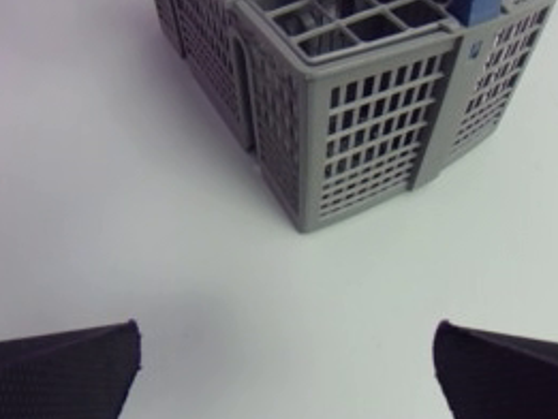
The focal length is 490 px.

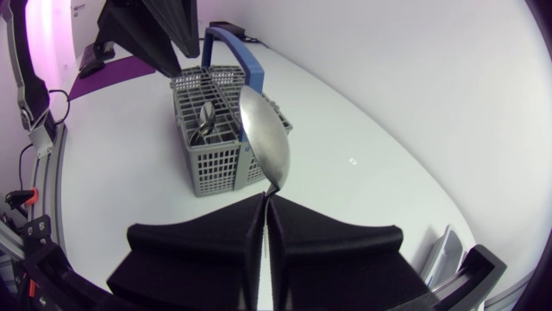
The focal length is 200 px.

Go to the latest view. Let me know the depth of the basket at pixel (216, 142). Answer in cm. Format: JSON {"estimate_cm": 23.4}
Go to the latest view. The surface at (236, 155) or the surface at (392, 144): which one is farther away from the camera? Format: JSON {"estimate": "surface at (392, 144)"}
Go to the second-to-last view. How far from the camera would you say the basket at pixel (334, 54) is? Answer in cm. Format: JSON {"estimate_cm": 14.9}
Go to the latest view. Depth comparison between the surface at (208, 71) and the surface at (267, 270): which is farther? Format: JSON {"estimate": "surface at (208, 71)"}
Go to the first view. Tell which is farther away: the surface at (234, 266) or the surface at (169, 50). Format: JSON {"estimate": "surface at (169, 50)"}
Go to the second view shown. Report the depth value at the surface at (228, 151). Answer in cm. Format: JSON {"estimate_cm": 24.2}
